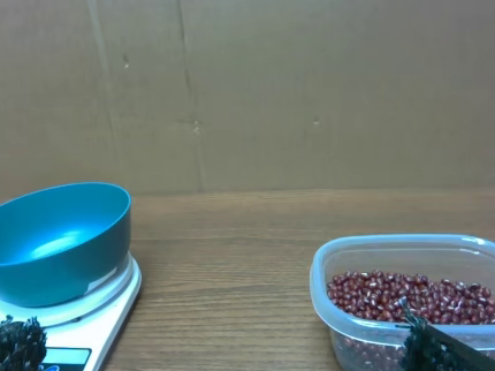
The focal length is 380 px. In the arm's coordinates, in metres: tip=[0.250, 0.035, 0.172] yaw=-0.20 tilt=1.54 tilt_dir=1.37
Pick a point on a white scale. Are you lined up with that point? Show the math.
White scale: pixel (83, 323)
Going straight down, the gripper lands: below the image
Gap right in the image ≈ -0.149 m
Gap up in the image ≈ 0.190 m
Image right, in the arm's axes = (cos(yaw), sin(yaw)) = (cos(-0.20), sin(-0.20)) = (0.980, -0.199)
Image up, in the arm's axes = (-sin(yaw), cos(yaw)) = (0.199, 0.980)
Move = gap right · image right + gap up · image up = -0.149 · (0.980, -0.199) + 0.190 · (0.199, 0.980) = (-0.108, 0.216) m
Target = tip + move = (0.250, 0.035) + (-0.108, 0.216) = (0.142, 0.251) m
Length of the move = √((-0.108)² + 0.216²) = 0.241 m
Lined up (within 0.02 m)? 0.241 ≥ 0.02, so no
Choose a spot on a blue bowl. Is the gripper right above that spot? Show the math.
Blue bowl: pixel (47, 242)
Going straight down, the gripper lands: below the image
Gap right in the image ≈ -0.226 m
Gap up in the image ≈ 0.303 m
Image right, in the arm's axes = (cos(yaw), sin(yaw)) = (cos(-0.20), sin(-0.20)) = (0.980, -0.199)
Image up, in the arm's axes = (-sin(yaw), cos(yaw)) = (0.199, 0.980)
Move = gap right · image right + gap up · image up = -0.226 · (0.980, -0.199) + 0.303 · (0.199, 0.980) = (-0.161, 0.342) m
Target = tip + move = (0.250, 0.035) + (-0.161, 0.342) = (0.089, 0.377) m
Length of the move = √((-0.161)² + 0.342²) = 0.378 m
Lined up (within 0.02 m)? 0.378 ≥ 0.02, so no
